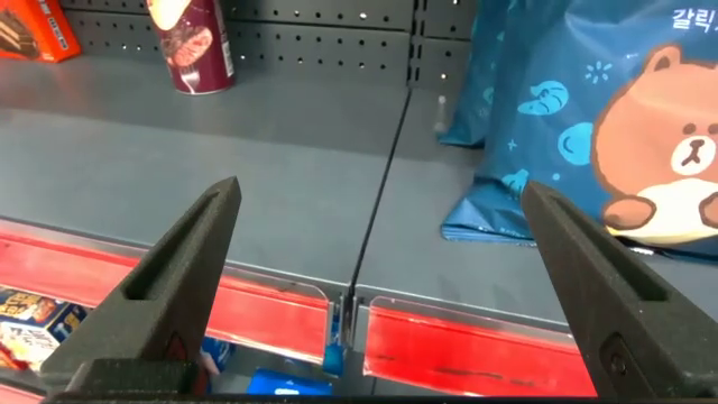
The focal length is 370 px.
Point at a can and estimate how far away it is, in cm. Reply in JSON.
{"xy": [187, 20], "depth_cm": 34.7}
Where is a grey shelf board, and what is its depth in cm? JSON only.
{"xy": [118, 146], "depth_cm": 31.4}
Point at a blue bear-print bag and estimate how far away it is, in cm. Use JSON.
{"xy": [604, 112], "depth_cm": 17.7}
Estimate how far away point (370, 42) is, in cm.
39.8
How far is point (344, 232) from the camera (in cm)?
23.9
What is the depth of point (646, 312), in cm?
7.4
